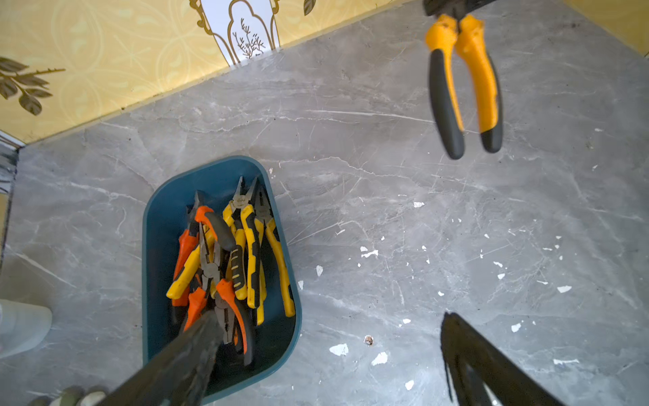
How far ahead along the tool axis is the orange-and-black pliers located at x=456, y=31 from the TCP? 128 millimeters
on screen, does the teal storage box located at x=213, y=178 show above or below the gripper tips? Above
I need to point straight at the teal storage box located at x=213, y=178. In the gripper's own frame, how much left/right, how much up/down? Left: 164 millimeters / down: 38 millimeters
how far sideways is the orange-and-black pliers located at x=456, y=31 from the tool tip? Right: 91 millimeters
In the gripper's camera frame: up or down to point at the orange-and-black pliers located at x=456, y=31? Up
